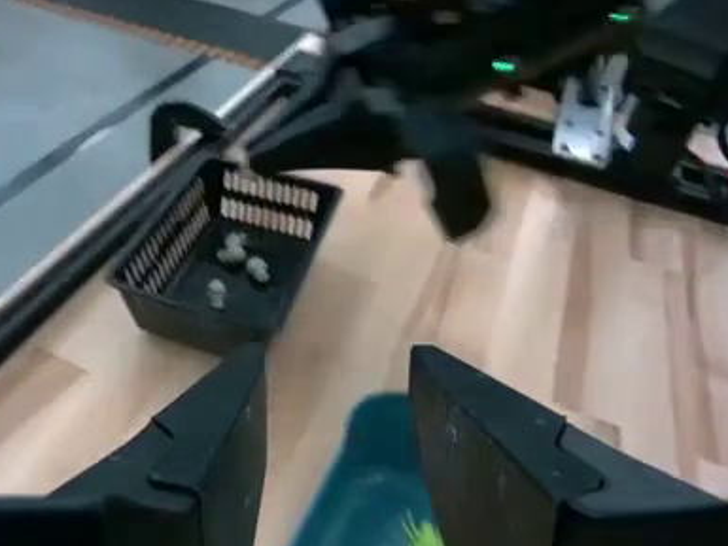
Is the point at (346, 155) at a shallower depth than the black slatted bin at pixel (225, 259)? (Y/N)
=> Y
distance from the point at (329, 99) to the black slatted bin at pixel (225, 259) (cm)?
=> 17.0 cm
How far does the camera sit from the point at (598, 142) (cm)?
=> 62.5 cm
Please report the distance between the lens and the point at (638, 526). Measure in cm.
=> 5.2 cm
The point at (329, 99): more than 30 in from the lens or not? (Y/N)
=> N
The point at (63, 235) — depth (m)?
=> 1.649 m
